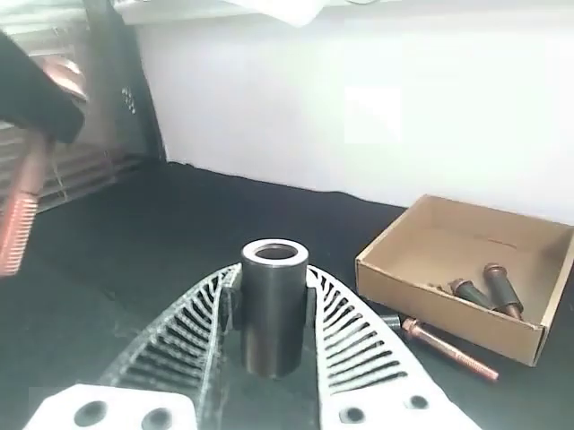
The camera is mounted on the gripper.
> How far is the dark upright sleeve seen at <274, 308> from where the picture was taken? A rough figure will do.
118 mm.
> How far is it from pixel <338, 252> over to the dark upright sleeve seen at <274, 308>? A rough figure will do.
336 mm.
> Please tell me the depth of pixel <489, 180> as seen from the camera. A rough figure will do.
445 mm.
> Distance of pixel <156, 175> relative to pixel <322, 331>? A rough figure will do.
671 mm.
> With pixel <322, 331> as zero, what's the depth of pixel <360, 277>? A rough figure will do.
264 mm.
